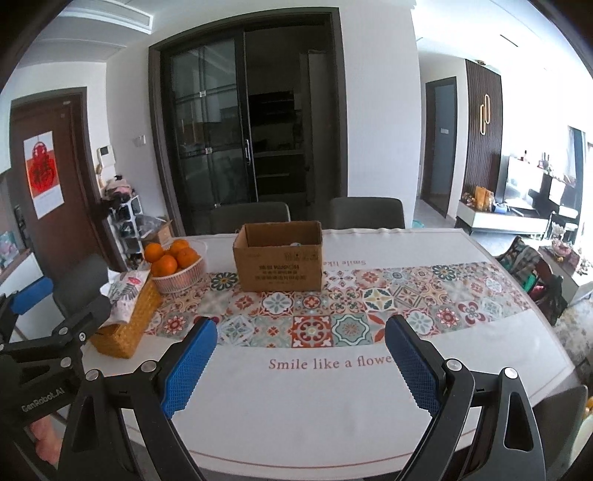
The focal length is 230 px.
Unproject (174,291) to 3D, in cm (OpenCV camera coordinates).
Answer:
(-40.1, 11.9, 64.9)

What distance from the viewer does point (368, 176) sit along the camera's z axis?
1626 mm

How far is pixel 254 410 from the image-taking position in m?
0.35

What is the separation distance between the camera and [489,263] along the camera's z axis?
26.61 inches

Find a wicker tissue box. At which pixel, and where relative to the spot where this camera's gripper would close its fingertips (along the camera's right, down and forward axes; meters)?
(137, 319), offset (-0.438, 0.137, 0.354)

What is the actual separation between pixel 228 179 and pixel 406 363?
6.349 feet

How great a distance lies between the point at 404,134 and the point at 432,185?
253.3 centimetres

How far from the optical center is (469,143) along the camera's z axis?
1993mm

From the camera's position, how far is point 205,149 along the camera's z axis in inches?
64.49

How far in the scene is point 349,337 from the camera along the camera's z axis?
1.622 feet

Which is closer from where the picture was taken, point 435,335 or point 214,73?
point 435,335

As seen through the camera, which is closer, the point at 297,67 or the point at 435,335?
the point at 435,335

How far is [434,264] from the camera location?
2.324 feet

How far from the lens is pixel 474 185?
7.429 ft

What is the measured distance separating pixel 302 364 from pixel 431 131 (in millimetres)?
4162

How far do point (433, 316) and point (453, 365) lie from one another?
1.796ft

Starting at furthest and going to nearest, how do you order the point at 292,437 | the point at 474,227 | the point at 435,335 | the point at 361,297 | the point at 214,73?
the point at 474,227, the point at 214,73, the point at 361,297, the point at 435,335, the point at 292,437

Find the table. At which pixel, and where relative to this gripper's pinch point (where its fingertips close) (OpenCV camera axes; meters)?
[334, 407], offset (0.062, 0.246, 0.221)

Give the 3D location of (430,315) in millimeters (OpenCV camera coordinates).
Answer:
(345, 161, 517)
